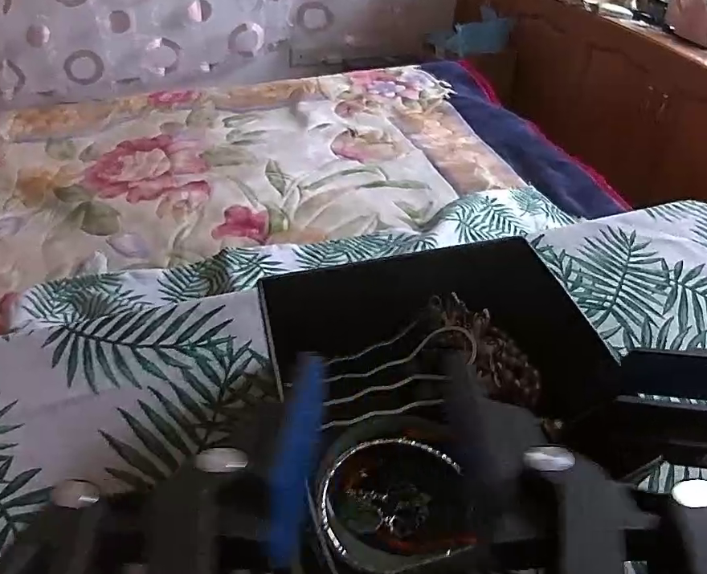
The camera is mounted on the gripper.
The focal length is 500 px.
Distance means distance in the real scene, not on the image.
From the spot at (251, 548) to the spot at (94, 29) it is 196.0 centimetres.
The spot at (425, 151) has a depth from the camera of 98.7 centimetres.
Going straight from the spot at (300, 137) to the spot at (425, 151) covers 26.6 centimetres.
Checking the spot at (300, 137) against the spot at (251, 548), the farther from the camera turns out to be the spot at (300, 137).
